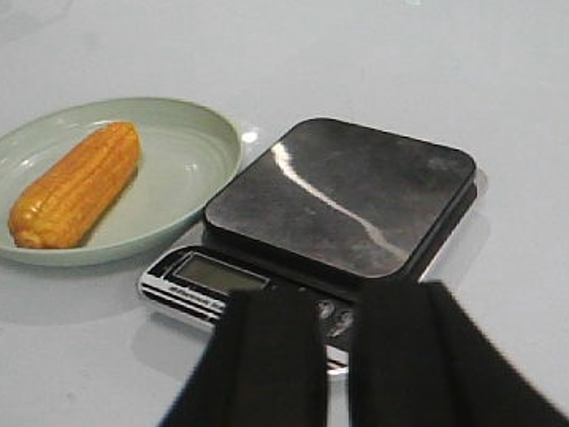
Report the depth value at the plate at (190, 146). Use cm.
59.8 cm
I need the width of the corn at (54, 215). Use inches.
1.7 in
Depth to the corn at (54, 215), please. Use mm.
480 mm
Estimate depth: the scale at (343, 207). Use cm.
46.9 cm
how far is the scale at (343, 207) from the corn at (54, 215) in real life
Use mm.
177 mm
